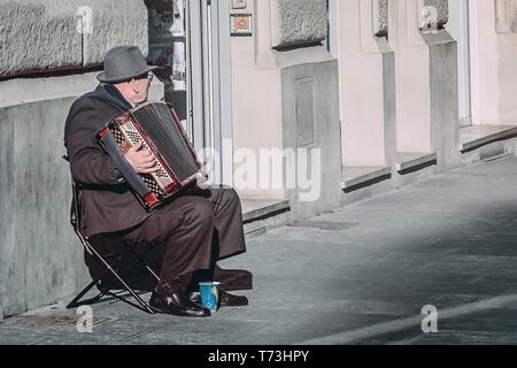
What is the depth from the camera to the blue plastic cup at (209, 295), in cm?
1592.8
